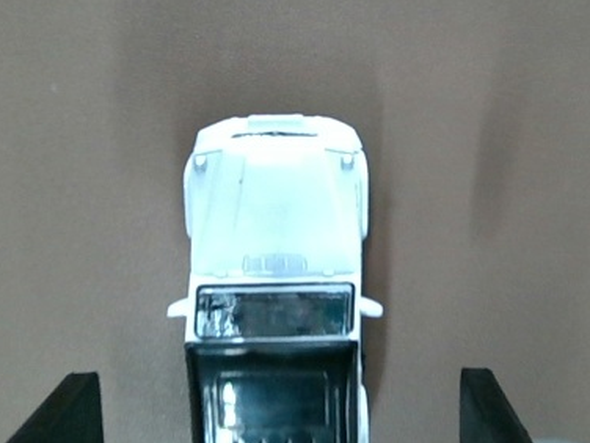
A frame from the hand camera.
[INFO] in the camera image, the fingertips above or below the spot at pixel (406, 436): above
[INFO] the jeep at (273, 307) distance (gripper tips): 2.6 cm
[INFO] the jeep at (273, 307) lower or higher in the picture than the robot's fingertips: higher
